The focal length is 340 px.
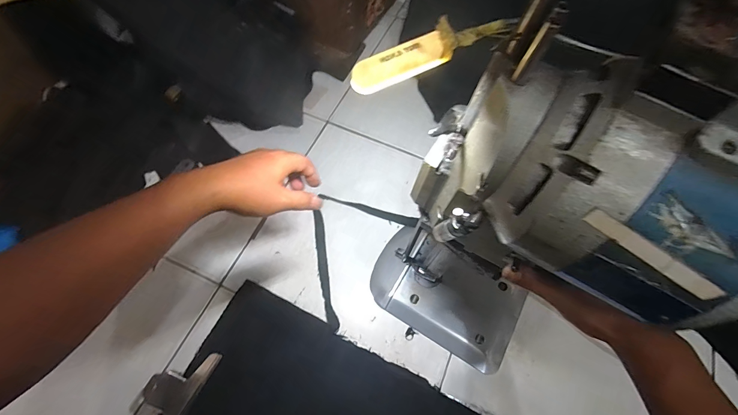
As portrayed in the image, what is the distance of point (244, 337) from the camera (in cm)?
53.6

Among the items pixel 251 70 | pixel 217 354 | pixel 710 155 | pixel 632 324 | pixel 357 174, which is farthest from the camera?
pixel 357 174

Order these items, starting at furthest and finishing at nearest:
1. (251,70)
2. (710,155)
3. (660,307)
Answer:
(251,70), (660,307), (710,155)

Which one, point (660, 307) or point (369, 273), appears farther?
point (369, 273)

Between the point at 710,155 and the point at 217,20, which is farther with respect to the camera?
the point at 217,20

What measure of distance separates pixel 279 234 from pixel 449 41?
0.477 metres

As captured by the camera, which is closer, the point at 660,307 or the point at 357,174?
the point at 660,307

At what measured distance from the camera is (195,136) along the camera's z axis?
2.311ft

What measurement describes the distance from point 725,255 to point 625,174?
65mm

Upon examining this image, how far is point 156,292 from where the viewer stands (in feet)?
1.869

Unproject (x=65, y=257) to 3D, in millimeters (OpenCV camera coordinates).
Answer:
(-208, 34, 234)

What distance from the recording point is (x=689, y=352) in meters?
0.288

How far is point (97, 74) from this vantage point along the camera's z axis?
2.149 feet

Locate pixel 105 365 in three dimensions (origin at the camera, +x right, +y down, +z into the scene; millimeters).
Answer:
(-403, 242, 522)

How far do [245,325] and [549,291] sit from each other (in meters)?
0.443

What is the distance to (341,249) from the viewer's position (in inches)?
24.36

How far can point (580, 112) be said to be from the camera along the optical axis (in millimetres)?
208

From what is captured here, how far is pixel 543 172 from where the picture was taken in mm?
214

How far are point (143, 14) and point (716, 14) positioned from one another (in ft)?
2.534

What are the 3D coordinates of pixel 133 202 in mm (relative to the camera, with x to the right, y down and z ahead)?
(-184, -4, 266)

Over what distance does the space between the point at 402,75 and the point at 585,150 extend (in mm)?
128

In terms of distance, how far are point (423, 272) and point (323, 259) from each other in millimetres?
180

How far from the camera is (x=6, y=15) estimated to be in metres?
0.540
